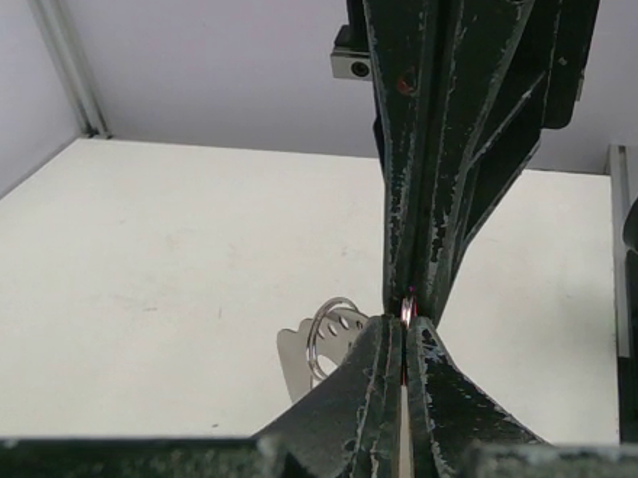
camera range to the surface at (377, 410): 0.088 meters
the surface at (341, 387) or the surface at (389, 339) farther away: The surface at (389, 339)
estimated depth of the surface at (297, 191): 0.741 meters
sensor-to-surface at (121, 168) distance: 0.846 meters
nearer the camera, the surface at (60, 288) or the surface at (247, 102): The surface at (60, 288)
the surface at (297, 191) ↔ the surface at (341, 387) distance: 0.648 meters
